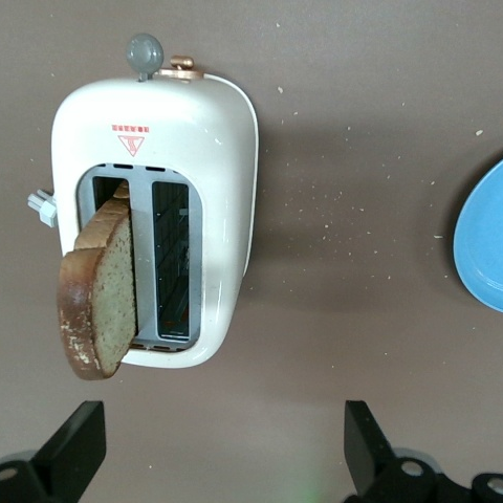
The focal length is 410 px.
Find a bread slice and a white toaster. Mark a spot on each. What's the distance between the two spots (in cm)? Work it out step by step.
Bread slice: at (95, 283), depth ≈ 23.3 cm
White toaster: at (172, 131), depth ≈ 25.3 cm
Offset across the image ≈ 10.2 cm
Depth offset = 25.3 - 23.3 = 2.0 cm
Straight-line distance = √(offset across the image² + depth offset²) = √(10.2² + 2.0²) = 10.4 cm
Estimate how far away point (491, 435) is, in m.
0.545
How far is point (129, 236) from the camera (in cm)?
28.5
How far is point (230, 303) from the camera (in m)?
0.318
